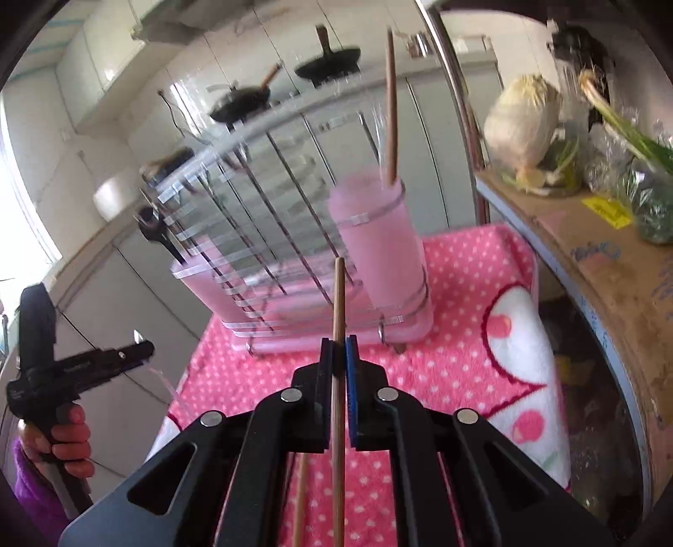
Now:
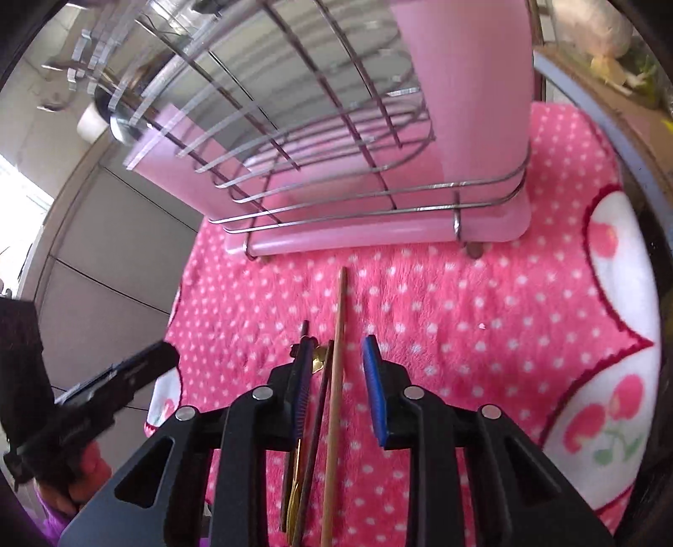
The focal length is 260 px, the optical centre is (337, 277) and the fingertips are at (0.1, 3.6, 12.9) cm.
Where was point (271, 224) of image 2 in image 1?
[268, 333]
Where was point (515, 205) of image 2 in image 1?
[423, 316]
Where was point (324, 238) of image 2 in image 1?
[301, 344]
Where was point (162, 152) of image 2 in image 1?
[205, 274]
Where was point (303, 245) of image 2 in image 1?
[288, 348]
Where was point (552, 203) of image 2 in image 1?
[459, 309]
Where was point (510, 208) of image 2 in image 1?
[419, 319]
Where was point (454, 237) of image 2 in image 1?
[380, 342]
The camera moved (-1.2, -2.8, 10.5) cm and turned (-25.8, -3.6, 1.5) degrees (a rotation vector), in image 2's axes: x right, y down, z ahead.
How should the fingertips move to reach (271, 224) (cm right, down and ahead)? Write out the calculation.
Same point in image 1: (268, 333)
Lens distortion: too large to triangulate
Depth: about 20.5 cm
Right of the camera: about -5.4 cm
Down from the camera: about -4.3 cm
Offset = (right, down, depth) - fingertips = (-5.4, -4.3, 20.5) - (0.1, 3.6, 12.9) = (-5.5, -7.9, 7.6) cm
Would closing now pinch that exact spot? no
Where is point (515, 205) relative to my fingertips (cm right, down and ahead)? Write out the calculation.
Same point in image 1: (423, 316)
Lens distortion: too large to triangulate
Depth: about 12.4 cm
Right of the camera: about 10.7 cm
Down from the camera: about -4.3 cm
Offset = (right, down, depth) - fingertips = (10.7, -4.3, 12.4) - (0.1, 3.6, 12.9) = (10.6, -7.9, -0.5) cm
Would closing now pinch that exact spot? no
